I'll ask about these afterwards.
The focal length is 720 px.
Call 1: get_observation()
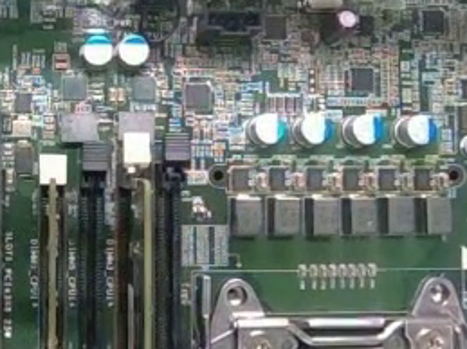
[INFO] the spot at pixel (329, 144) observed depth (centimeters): 20
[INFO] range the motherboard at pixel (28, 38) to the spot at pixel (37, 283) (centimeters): 7
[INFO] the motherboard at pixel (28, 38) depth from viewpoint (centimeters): 18
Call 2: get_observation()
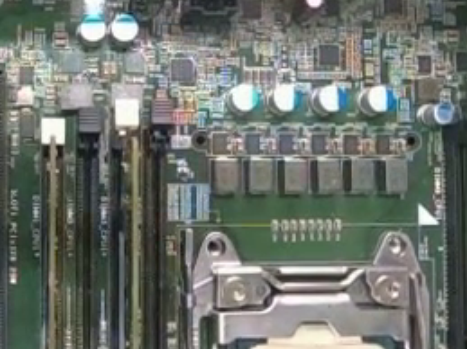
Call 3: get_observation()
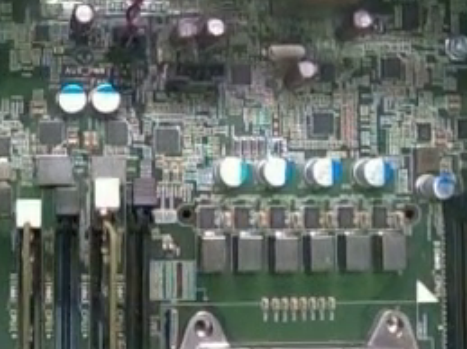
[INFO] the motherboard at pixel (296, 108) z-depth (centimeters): 22
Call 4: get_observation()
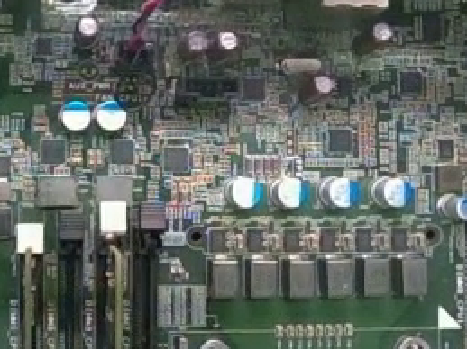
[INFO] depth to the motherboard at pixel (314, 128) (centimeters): 21
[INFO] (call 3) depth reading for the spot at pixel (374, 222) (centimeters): 22
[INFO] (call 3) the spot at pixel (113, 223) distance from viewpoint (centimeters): 20
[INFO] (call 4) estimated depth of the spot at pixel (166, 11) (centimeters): 20
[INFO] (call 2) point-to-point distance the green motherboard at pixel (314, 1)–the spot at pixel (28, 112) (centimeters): 9
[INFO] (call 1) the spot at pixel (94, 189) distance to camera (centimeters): 18
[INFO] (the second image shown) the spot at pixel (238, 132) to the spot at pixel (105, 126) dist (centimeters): 4
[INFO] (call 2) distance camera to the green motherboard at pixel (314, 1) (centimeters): 22
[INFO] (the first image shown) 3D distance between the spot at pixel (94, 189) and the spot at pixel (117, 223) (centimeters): 1
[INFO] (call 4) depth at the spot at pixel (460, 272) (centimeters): 22
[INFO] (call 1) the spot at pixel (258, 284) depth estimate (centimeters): 20
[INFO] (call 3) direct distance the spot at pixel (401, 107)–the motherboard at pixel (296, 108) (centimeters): 3
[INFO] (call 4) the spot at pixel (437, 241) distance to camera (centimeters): 22
